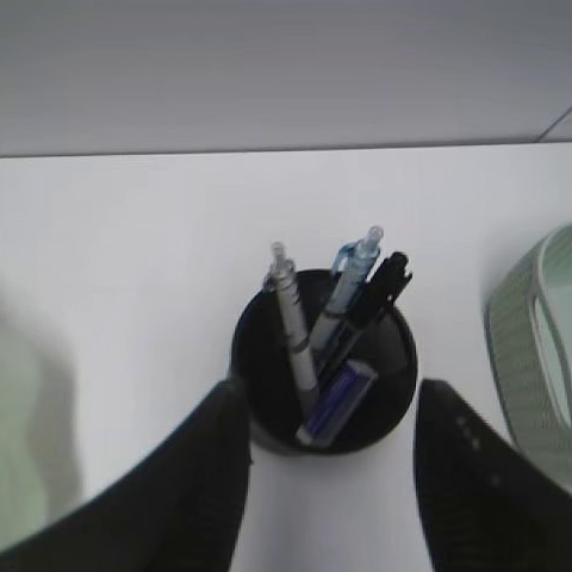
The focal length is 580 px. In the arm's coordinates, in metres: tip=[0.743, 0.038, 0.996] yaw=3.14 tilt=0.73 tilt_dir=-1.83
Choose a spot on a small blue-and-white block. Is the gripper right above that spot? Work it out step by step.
Small blue-and-white block: pixel (337, 405)
Spot straight below the gripper: (236, 447)
Error right in the image ≈ 0.033 m
Error up in the image ≈ 0.015 m
Image right, in the arm's axes = (cos(yaw), sin(yaw)) = (cos(3.14), sin(3.14)) = (-1.000, 0.002)
Image up, in the arm's axes = (-sin(yaw), cos(yaw)) = (-0.002, -1.000)
Move = error right × image right + error up × image up = 0.033 × (-1.000, 0.002) + 0.015 × (-0.002, -1.000) = (-0.033, -0.015) m
Goal = tip + move = (0.743, 0.038) + (-0.033, -0.015) = (0.710, 0.023) m
Distance to move = √((-0.033)² + (-0.015)²) = 0.036 m
Lined up (within 0.02 m)? 0.036 ≥ 0.02, so no
